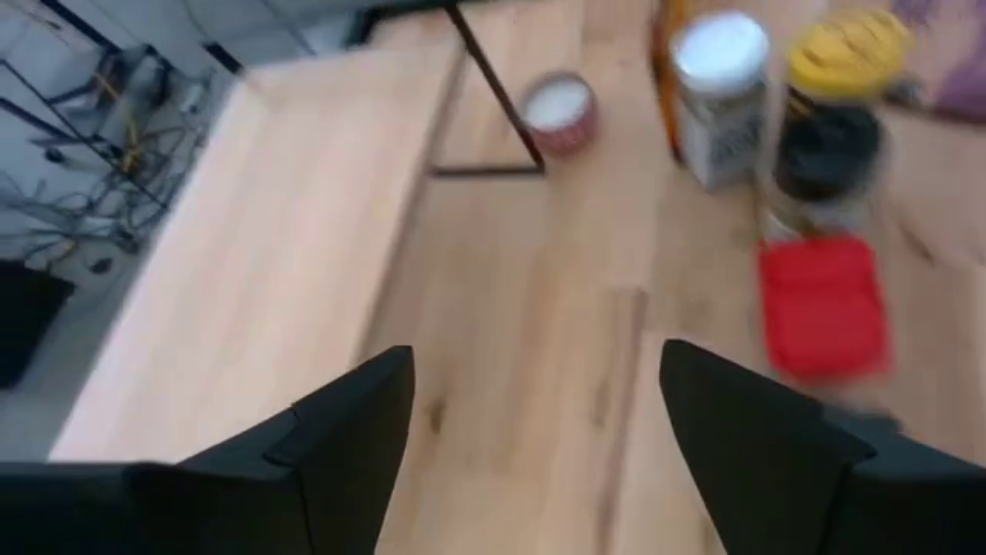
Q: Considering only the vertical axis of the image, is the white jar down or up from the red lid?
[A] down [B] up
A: B
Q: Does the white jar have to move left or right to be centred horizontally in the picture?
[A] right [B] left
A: B
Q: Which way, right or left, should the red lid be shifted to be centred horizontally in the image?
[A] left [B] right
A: A
